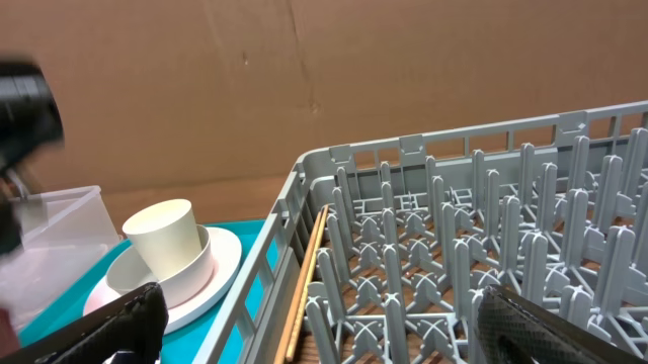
1. Which way, and how far, should the hand shift sideways to be centered on the cup at pixel (166, 243) in cm? Answer in JSON. Count right as positive.
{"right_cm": -17.3}
2. Project the fingertip-to-cup at pixel (166, 243) vector onto the approach axis: how long is it in cm? Answer in JSON.
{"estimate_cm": 22.8}
